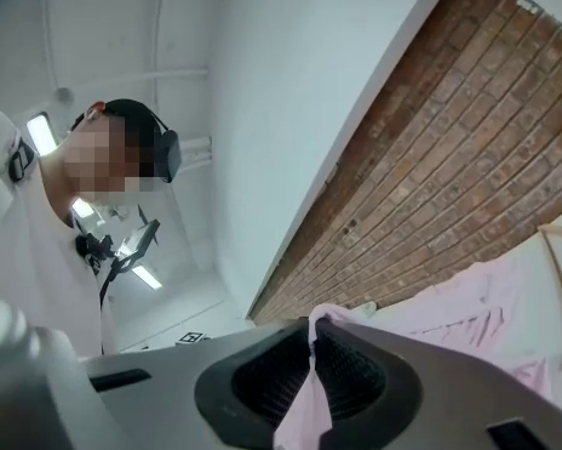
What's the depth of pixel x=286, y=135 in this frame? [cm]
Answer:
81.1 cm
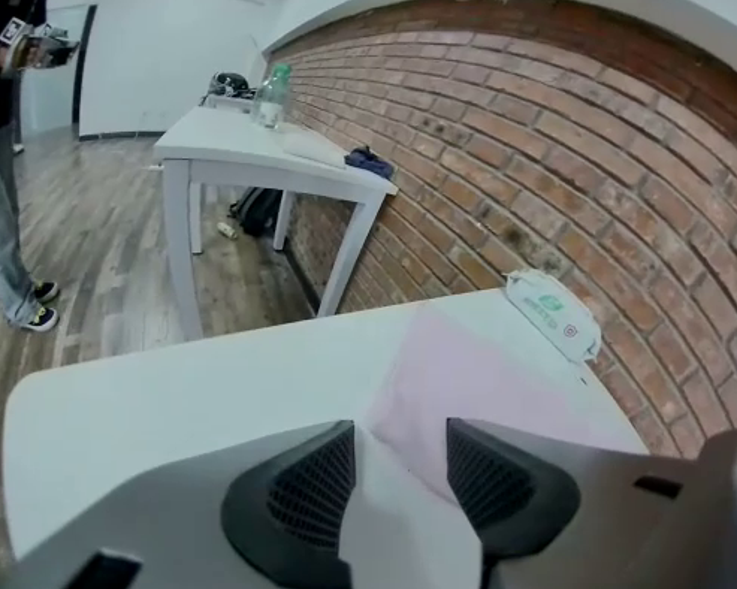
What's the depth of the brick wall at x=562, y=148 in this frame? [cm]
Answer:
30.4 cm
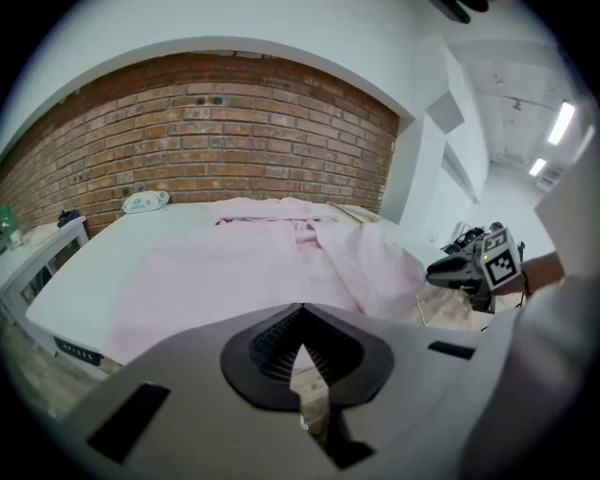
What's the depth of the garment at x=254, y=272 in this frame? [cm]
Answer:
20.3 cm
